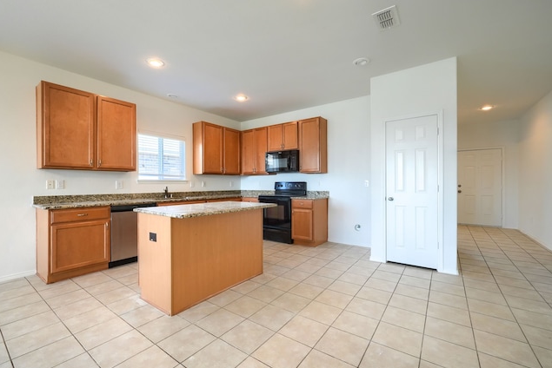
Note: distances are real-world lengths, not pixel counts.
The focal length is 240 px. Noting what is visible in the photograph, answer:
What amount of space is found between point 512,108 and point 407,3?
4739 millimetres

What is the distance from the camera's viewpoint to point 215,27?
234cm

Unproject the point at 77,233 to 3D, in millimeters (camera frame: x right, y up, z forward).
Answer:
(-2396, -603, 2922)

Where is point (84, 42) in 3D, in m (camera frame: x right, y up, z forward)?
(-2.02, 1.50, 2.55)

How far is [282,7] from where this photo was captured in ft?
6.85

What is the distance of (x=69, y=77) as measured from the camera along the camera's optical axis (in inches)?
129

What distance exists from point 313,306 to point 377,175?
82.5 inches

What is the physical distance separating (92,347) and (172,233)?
895 millimetres

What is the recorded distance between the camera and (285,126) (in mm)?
4885

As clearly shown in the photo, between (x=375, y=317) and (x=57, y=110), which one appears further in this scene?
(x=57, y=110)

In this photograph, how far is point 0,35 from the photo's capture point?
96.4 inches

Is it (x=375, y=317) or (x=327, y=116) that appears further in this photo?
(x=327, y=116)

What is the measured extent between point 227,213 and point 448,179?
272 centimetres

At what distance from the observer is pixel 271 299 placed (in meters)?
2.37

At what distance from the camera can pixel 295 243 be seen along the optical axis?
4.53 metres

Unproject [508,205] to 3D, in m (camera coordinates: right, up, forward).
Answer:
(5.64, -0.51, 5.87)

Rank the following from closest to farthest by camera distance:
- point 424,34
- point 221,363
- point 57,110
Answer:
point 221,363 → point 424,34 → point 57,110

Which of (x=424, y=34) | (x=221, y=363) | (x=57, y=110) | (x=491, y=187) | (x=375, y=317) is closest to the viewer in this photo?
(x=221, y=363)

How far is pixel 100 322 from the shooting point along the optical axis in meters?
1.97

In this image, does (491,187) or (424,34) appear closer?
(424,34)

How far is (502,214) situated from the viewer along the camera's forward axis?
596 cm

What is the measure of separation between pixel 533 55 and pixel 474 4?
5.38ft

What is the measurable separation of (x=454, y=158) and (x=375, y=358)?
2.52 meters
